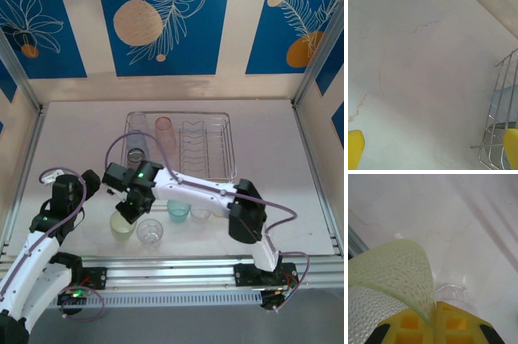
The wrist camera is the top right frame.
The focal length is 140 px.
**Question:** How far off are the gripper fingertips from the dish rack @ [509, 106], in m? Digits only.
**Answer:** 0.187

